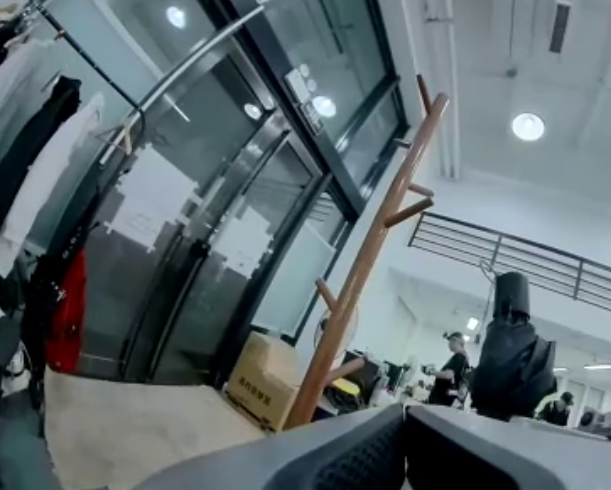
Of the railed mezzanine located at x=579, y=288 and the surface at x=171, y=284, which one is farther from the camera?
the railed mezzanine located at x=579, y=288
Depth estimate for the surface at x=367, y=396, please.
~2.64 m
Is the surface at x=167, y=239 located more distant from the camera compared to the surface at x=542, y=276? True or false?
false
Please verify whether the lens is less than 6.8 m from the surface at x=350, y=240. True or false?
true
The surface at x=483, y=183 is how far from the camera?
~4.00 m
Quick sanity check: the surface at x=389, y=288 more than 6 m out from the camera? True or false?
false
